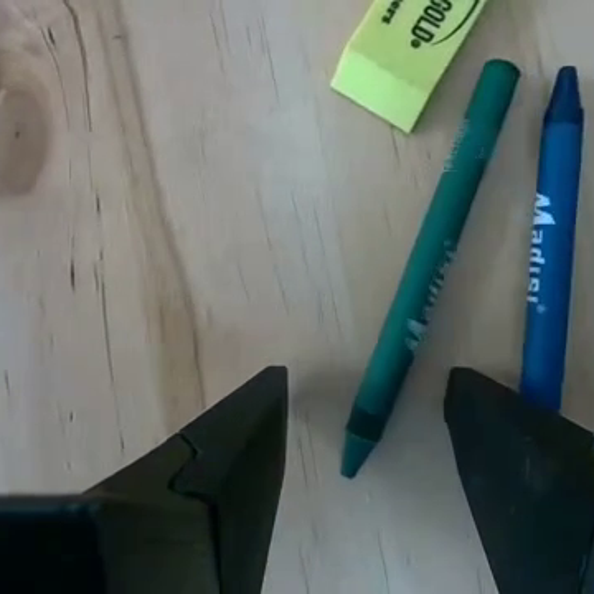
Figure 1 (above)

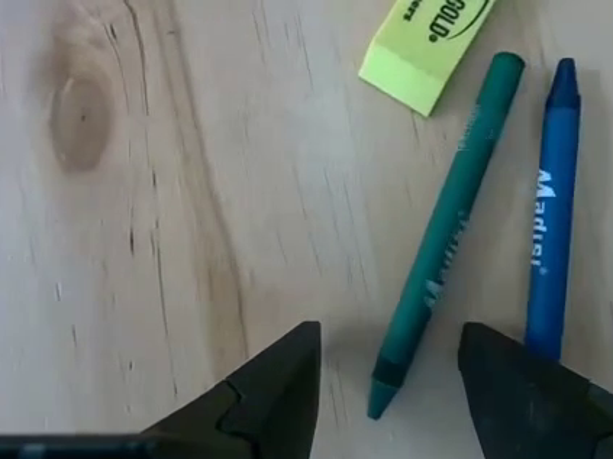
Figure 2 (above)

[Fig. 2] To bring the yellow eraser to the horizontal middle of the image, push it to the left.
